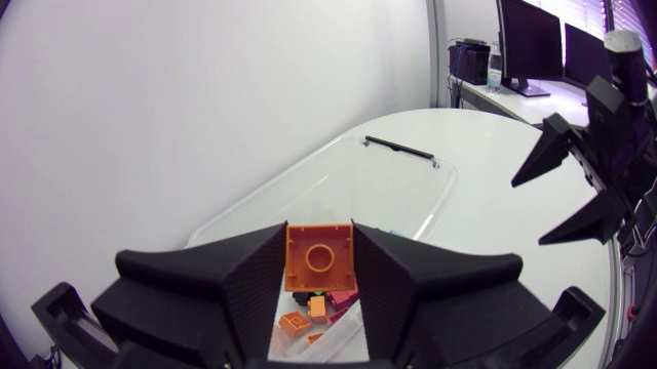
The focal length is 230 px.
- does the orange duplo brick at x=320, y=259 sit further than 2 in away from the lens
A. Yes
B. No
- A
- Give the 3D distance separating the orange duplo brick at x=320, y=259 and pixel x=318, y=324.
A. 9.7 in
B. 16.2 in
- A
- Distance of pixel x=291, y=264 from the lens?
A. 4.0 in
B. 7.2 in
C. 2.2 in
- A
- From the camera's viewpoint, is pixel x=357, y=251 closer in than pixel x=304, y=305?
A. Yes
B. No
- A
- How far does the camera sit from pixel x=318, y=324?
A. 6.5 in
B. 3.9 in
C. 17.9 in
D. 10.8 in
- D
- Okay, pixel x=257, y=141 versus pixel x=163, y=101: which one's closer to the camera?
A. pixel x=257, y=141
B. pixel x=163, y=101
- B
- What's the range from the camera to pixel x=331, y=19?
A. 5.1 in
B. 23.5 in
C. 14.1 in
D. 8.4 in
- B
